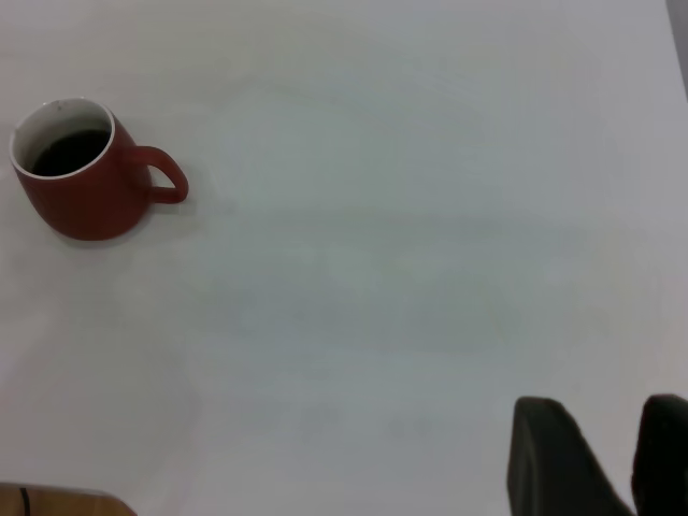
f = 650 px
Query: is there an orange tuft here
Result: no
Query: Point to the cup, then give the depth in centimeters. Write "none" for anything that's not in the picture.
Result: [80, 183], 50cm
